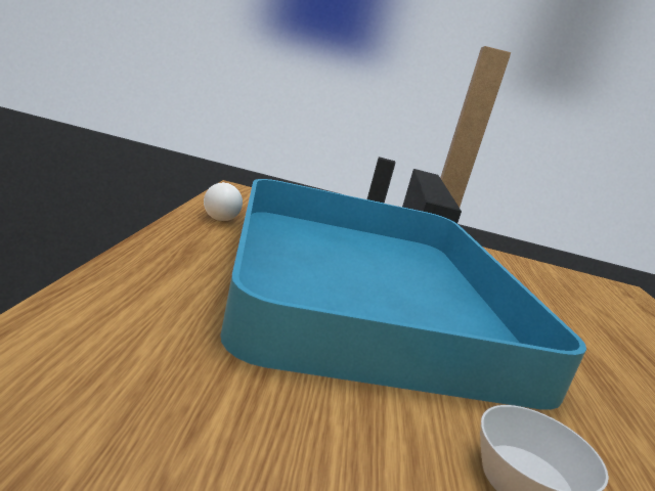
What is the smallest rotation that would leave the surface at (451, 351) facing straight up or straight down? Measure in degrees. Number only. 90
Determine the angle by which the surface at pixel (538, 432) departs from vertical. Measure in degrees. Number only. 20
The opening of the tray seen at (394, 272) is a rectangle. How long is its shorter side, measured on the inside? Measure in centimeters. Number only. 25
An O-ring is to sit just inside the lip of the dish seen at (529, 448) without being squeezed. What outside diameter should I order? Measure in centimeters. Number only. 6
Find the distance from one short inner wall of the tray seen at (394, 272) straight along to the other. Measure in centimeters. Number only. 33
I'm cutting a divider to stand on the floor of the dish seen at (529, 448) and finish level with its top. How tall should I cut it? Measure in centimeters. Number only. 2
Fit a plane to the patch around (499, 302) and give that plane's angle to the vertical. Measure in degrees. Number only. 0
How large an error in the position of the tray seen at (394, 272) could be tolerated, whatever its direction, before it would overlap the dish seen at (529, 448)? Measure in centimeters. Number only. 4
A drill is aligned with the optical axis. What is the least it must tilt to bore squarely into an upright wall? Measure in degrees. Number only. 18
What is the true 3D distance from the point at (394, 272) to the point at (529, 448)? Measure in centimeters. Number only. 25
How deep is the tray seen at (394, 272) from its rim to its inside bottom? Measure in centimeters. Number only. 4
